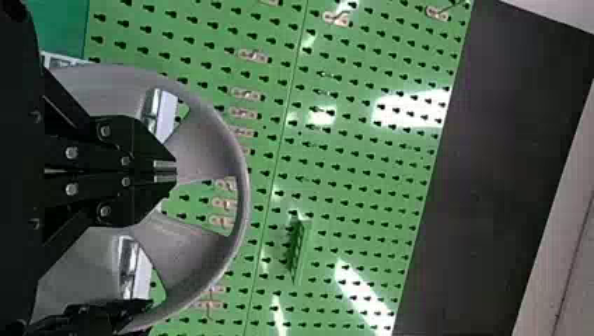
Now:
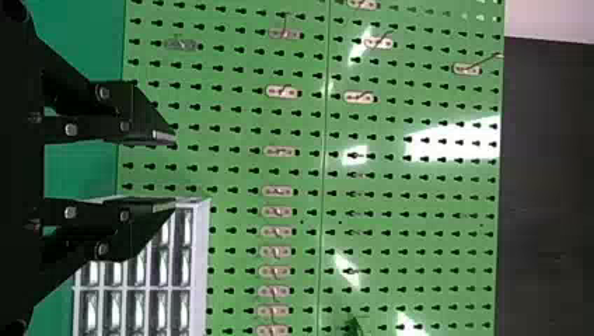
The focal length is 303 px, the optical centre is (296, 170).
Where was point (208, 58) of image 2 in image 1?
out of view
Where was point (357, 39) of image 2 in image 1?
out of view
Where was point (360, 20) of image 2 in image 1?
out of view
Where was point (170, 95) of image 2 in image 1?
out of view
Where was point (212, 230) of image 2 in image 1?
[177, 120]
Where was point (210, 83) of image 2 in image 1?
out of view
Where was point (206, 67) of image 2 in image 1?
out of view
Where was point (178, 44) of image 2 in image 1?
out of view
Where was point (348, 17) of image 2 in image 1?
out of view
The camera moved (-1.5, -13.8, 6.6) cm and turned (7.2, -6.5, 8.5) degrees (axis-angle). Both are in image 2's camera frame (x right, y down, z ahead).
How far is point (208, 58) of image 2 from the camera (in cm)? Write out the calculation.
Same point in image 1: out of view, so can't triangulate
Depth ≈ 74.2 cm
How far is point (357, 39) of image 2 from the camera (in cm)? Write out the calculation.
Same point in image 1: out of view, so can't triangulate
Depth ≈ 80.2 cm
